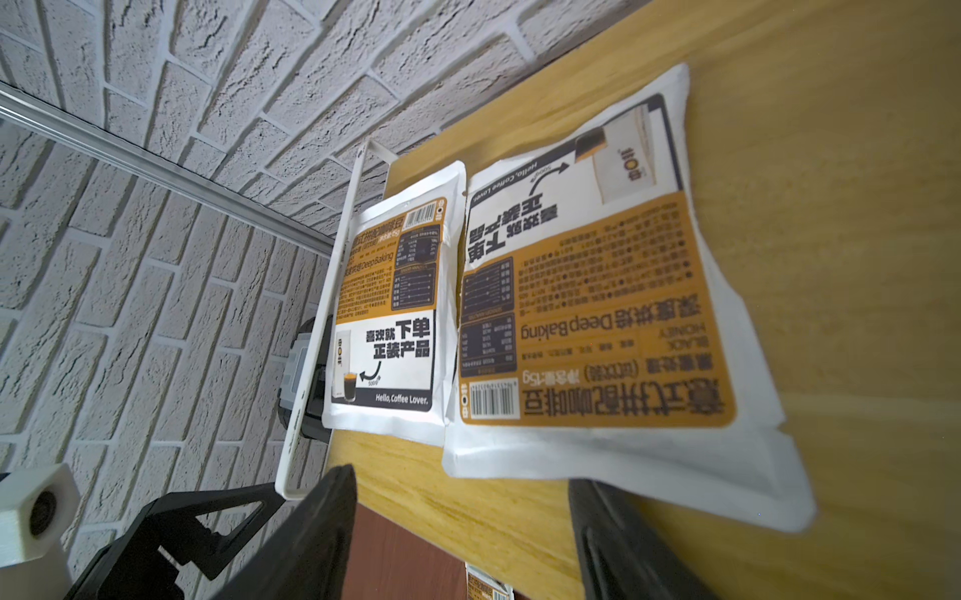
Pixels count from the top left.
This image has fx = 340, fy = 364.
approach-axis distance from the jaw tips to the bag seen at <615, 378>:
0.012 m.
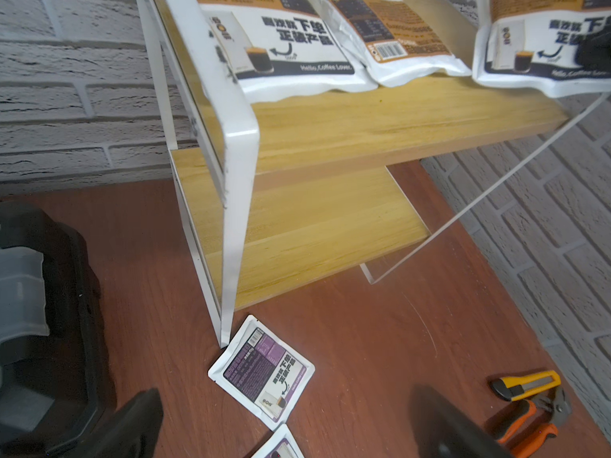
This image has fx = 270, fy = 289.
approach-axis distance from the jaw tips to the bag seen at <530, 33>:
0.185 m.
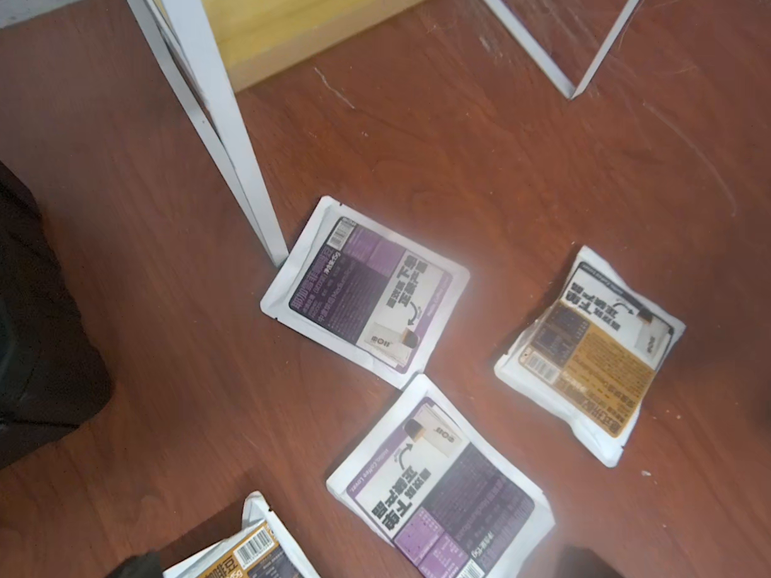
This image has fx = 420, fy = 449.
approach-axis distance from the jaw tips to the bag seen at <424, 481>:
0.135 m.
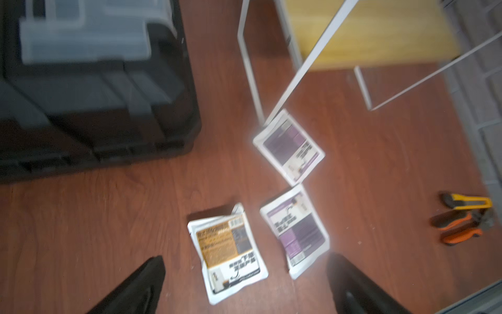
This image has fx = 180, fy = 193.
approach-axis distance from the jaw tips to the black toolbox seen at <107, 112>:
0.081 m.
